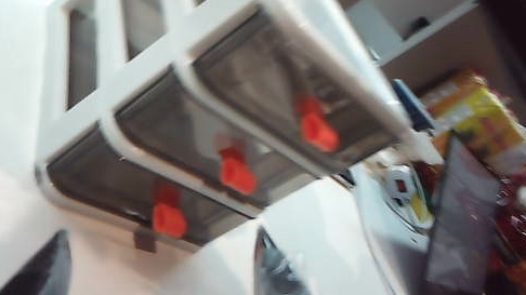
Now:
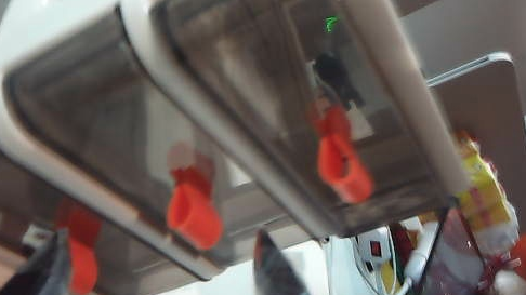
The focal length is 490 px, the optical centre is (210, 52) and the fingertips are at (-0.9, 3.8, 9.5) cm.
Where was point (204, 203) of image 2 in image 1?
[242, 167]
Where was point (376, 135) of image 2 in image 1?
[338, 109]
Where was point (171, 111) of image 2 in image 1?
[211, 117]
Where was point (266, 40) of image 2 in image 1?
[261, 68]
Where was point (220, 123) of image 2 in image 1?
[243, 120]
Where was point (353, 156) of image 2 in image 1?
[323, 124]
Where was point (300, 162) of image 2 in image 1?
[296, 134]
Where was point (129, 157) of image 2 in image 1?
[191, 147]
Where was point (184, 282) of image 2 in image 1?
[239, 222]
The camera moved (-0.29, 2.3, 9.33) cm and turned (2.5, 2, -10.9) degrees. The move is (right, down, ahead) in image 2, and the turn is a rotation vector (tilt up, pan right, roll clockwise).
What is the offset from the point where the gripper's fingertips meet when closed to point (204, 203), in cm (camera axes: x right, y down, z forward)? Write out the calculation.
Same point in image 1: (242, 167)
Lens distortion: small
Without the rotation = (242, 167) rotated by (-2.5, -2, 10.9) degrees = (201, 192)
Parallax in y = 192 - 203 = -11 px
Pixels from centre = 192 - 52 = 140 px
Depth = (focal length × move down - pixels from centre × move ahead) / parallax = (490 × 2.3 - 140 × 9.33) / (-11) = (1127 - 1306.2) / (-11) = -179.2 / (-11) = 16.3 cm
Right of the camera = (x - centre x) × depth / focal length = (204 - 210) × 16.3 / 490 = -0.2 cm
Down from the camera = (y - centre y) × depth / focal length = (203 - 52) × 16.3 / 490 = 5.0 cm
From the fingertips = (right, down, depth) - fingertips = (-0.2, 5.0, 16.3) - (-0.9, 3.8, 9.5) = (0.7, 1.2, 6.8) cm
Between the fingers? no
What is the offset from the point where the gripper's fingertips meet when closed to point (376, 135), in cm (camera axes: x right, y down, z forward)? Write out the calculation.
Same point in image 1: (338, 109)
Lens distortion: small
Without the rotation = (338, 109) rotated by (-2.5, -2, 10.9) degrees = (306, 152)
Parallax in x = 306 - 376 = -70 px
Pixels from centre = 306 - 210 = 96 px
Depth = (focal length × move right - pixels from centre × move ahead) / parallax = (490 × (-0.29) - 96 × 9.33) / (-70) = (-142.1 - 895.68) / (-70) = -1037.78 / (-70) = 14.8 cm
Right of the camera = (x - centre x) × depth / focal length = (376 - 210) × 14.8 / 490 = 5.0 cm
Down from the camera = (y - centre y) × depth / focal length = (135 - 52) × 14.8 / 490 = 2.5 cm
From the fingertips = (right, down, depth) - fingertips = (5.0, 2.5, 14.8) - (-0.9, 3.8, 9.5) = (5.9, -1.3, 5.3) cm
Between the fingers? no
